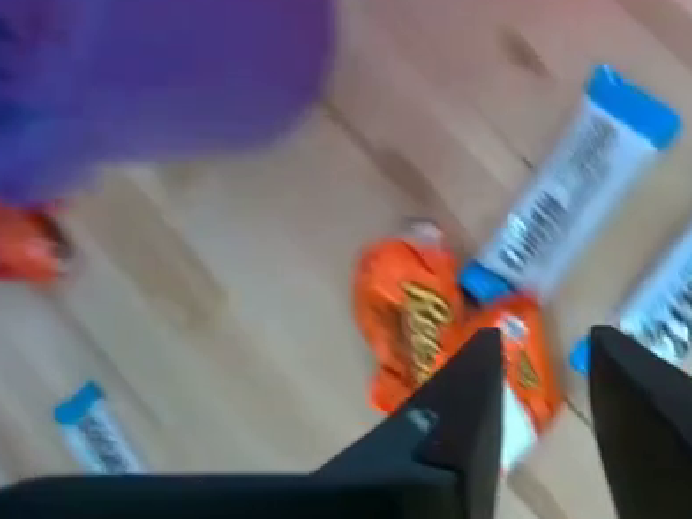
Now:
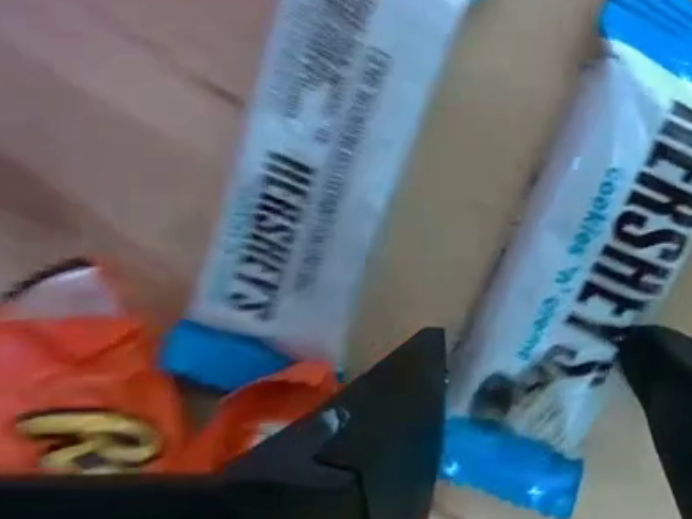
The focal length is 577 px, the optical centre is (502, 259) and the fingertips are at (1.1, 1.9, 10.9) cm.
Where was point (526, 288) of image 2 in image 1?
[655, 289]
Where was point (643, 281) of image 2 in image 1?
out of view
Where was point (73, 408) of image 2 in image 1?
[422, 286]
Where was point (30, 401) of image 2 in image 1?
[407, 278]
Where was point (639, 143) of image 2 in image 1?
out of view
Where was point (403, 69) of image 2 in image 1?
[615, 173]
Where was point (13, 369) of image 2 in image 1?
[403, 262]
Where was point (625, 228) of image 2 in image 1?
out of view
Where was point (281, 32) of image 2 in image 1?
[564, 142]
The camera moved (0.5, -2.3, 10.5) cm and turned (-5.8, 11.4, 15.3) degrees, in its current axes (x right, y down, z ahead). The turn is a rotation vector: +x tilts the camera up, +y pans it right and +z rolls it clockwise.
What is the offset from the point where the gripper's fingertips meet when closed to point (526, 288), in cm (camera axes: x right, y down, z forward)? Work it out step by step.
In image 1: (655, 289)
Lens distortion: small
Corrected for the turn = (655, 289) rotated by (5.8, -11.4, -15.3) degrees = (533, 206)
Shift in y = 206 - 288 = -82 px
Pixels from centre = 206 - 259 = -53 px
Depth = (focal length × move down - pixels from centre × move ahead) / shift = (577 × (-2.3) - (-53) × 10.5) / (-82) = (-1327.1 - (-556.5)) / (-82) = -770.6 / (-82) = 9.4 cm
Right of the camera = (x - centre x) × depth / focal length = (526 - 502) × 9.4 / 577 = 0.4 cm
Down from the camera = (y - centre y) × depth / focal length = (288 - 259) × 9.4 / 577 = 0.5 cm
From the fingertips = (right, down, depth) - fingertips = (0.4, 0.5, 9.4) - (1.1, 1.9, 10.9) = (-0.7, -1.4, -1.5) cm
If I closed now, would that point be between the fingertips? no
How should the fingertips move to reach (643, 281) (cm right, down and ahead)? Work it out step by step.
In image 1: out of view, so can't triangulate
Depth ≈ 9.9 cm
Right of the camera = (x - centre x) × depth / focal length = (643 - 502) × 9.9 / 577 = 2.4 cm
Down from the camera = (y - centre y) × depth / focal length = (281 - 259) × 9.9 / 577 = 0.4 cm
From the fingertips = (right, down, depth) - fingertips = (2.4, 0.4, 9.9) - (1.1, 1.9, 10.9) = (1.3, -1.5, -1.0) cm
If I closed now, would that point be between the fingertips? maybe
